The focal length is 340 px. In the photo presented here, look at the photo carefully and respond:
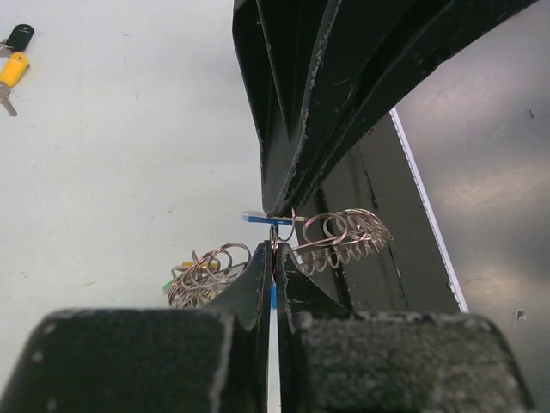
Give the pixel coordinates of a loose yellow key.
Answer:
(11, 70)

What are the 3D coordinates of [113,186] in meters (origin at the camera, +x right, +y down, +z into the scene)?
(-0.190, -0.026, 0.384)

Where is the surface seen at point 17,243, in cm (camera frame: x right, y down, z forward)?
(-27.7, 3.7, 35.4)

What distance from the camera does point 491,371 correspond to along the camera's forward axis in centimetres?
3.1

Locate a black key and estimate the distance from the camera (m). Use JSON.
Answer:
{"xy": [19, 37], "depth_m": 0.433}

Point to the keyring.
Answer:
[344, 233]

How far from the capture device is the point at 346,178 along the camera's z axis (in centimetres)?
40.7

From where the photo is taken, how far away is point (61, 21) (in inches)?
17.94

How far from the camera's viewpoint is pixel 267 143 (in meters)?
0.133

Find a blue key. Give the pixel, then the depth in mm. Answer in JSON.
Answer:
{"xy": [263, 218], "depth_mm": 148}

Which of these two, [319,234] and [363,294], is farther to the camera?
[319,234]

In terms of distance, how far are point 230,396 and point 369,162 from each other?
1.315ft

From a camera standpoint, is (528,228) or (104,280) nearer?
(104,280)

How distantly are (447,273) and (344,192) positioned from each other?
0.148 m

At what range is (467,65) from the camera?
1.609ft

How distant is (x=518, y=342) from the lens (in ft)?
1.174

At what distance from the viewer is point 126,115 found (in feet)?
1.365

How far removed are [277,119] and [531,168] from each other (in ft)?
1.506

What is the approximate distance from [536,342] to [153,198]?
451mm

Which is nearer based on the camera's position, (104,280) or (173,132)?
(104,280)

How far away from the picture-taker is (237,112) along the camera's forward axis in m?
0.432
